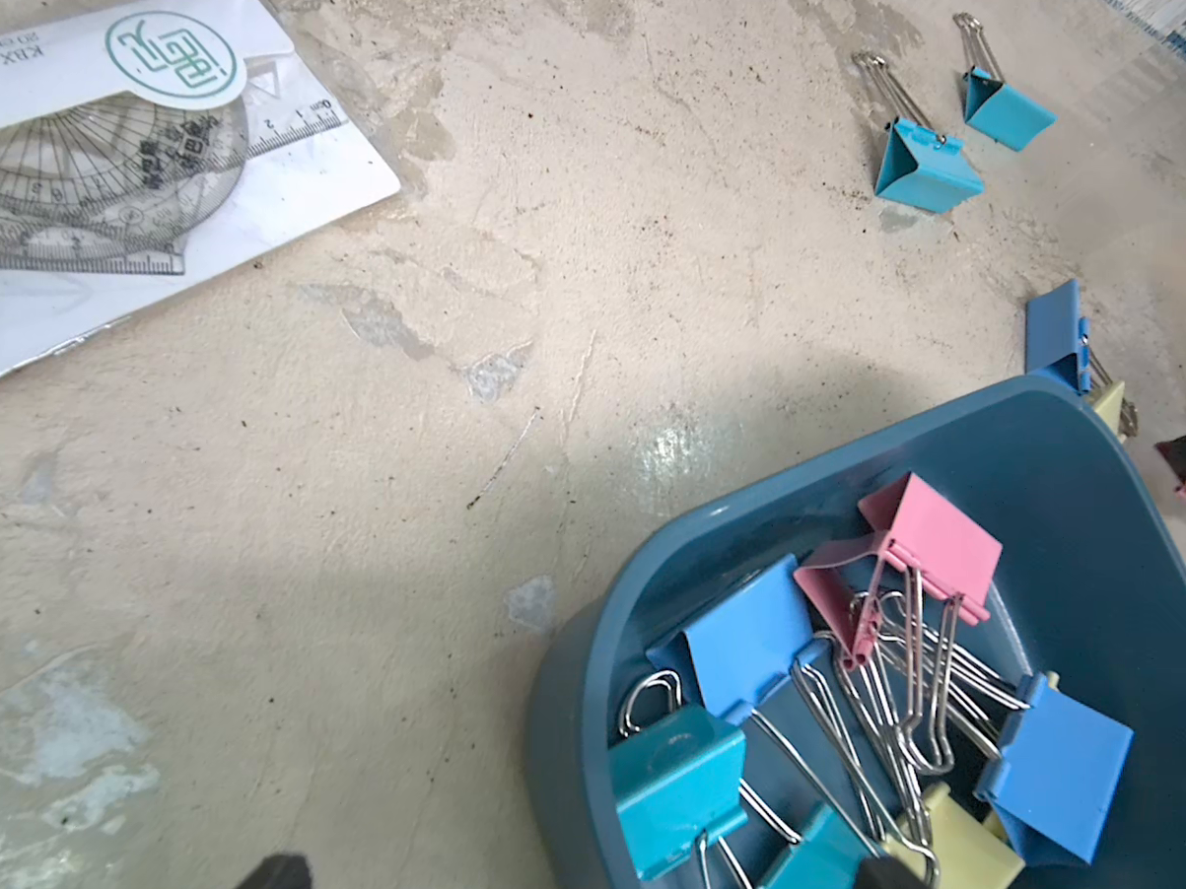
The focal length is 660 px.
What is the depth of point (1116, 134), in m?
0.480
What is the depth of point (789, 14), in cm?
32.6
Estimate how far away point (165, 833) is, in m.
0.139
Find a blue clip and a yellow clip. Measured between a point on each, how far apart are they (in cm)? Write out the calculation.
Blue clip: at (1050, 783), depth ≈ 21.2 cm
Yellow clip: at (978, 860), depth ≈ 21.1 cm
Gap in the image plane ≈ 3.3 cm
Depth gap = 21.2 - 21.1 = 0.1 cm
Total distance = sqrt(gap in the image plane^2 + depth gap^2) = sqrt(3.3^2 + 0.1^2) = 3.3 cm
